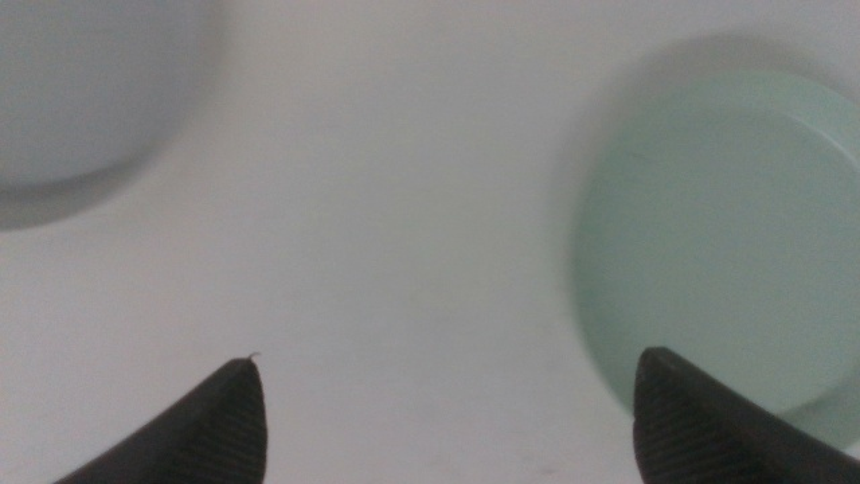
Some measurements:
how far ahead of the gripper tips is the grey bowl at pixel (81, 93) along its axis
0.175m

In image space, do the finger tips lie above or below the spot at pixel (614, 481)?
Above

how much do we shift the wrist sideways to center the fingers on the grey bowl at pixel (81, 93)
0.157m to the left

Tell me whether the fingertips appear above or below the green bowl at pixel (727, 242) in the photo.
Below

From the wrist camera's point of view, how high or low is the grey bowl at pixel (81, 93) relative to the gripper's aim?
0.037m up

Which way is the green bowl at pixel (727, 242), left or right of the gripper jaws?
Right

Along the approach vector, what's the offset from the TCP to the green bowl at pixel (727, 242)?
0.184m

